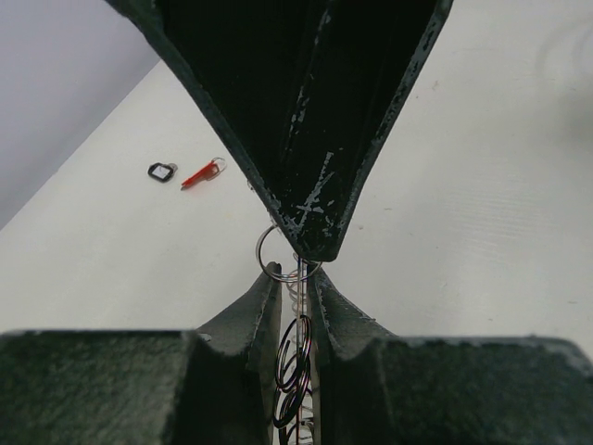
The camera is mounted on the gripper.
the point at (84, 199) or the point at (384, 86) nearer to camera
The point at (384, 86).
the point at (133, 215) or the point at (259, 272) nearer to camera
The point at (259, 272).
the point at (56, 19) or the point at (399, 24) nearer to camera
The point at (399, 24).
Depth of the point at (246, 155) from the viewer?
About 3.7 in.
